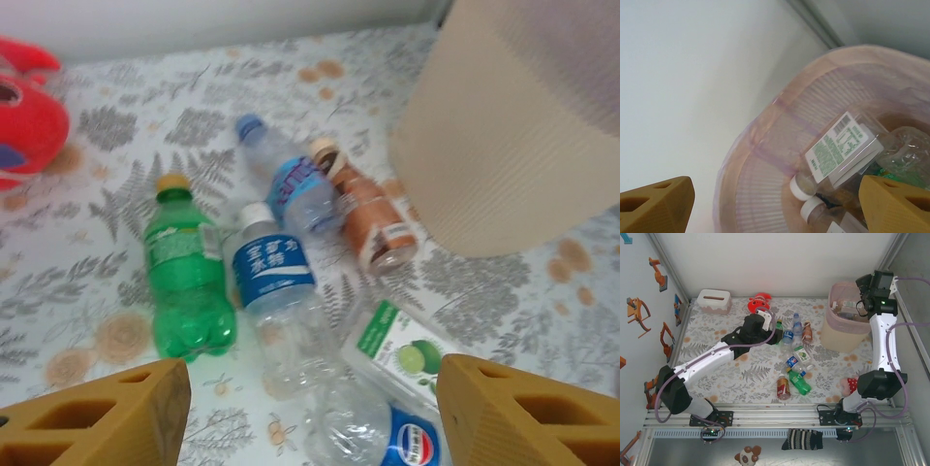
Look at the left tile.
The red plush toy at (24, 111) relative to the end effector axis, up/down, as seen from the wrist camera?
0.031 metres up.
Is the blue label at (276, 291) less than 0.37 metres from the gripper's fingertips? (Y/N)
Y.
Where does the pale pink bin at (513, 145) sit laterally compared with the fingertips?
0.160 metres right.
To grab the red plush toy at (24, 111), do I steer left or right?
Left.
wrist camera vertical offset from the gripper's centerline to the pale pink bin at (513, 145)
0.006 metres up.
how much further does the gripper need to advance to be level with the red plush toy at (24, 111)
0.239 metres.
